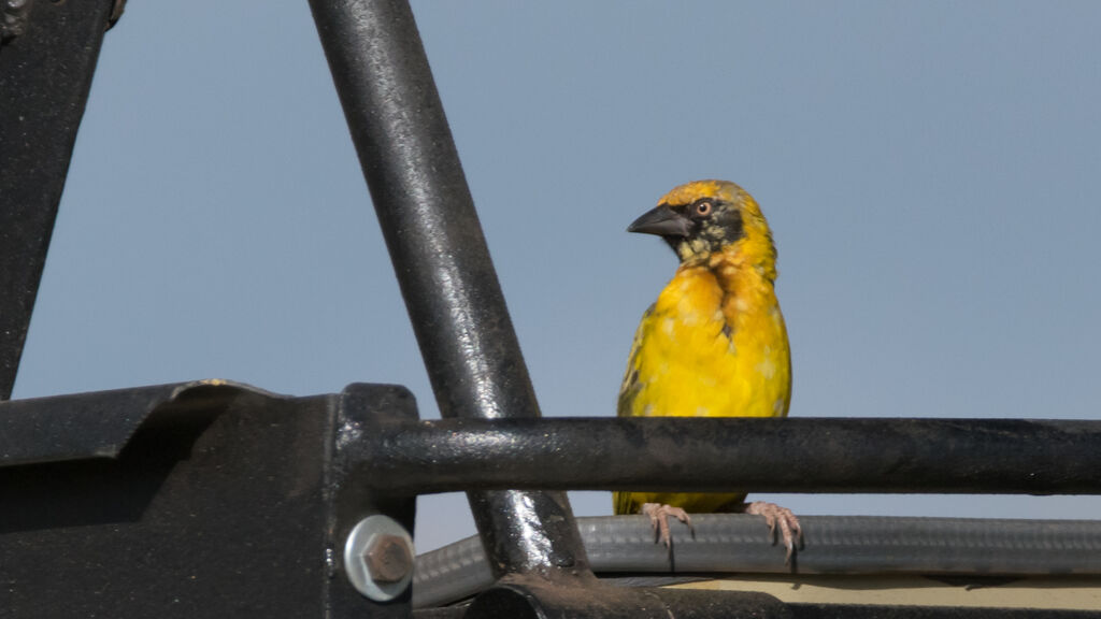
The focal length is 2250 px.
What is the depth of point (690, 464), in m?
0.31
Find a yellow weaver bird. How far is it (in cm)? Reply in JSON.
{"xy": [709, 336], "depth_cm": 65.3}
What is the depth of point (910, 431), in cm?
31.3
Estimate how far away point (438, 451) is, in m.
0.31
